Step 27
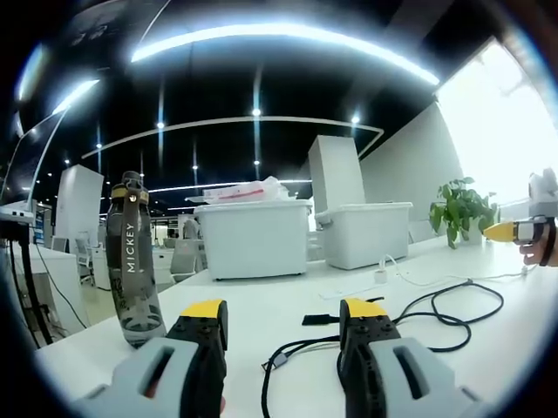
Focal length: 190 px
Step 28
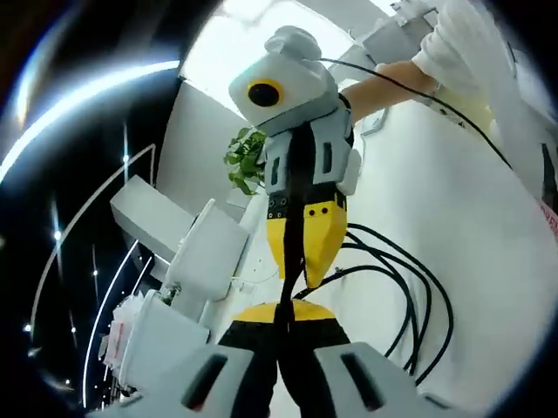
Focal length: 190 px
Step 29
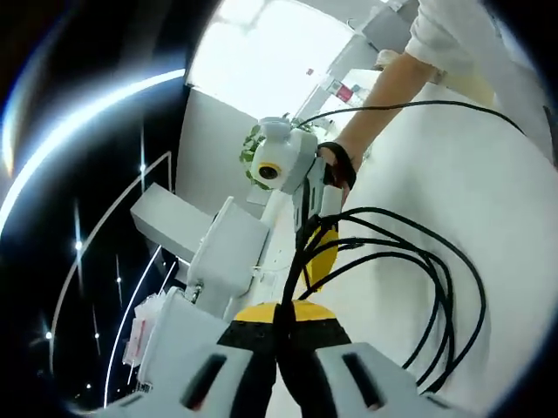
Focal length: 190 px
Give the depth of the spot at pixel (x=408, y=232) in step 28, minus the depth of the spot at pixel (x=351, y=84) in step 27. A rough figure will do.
-1.87 m
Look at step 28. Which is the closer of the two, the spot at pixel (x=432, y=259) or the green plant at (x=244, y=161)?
The spot at pixel (x=432, y=259)
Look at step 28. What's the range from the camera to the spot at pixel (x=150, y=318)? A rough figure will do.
0.41 m
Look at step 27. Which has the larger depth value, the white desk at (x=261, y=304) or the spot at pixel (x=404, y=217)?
The spot at pixel (x=404, y=217)
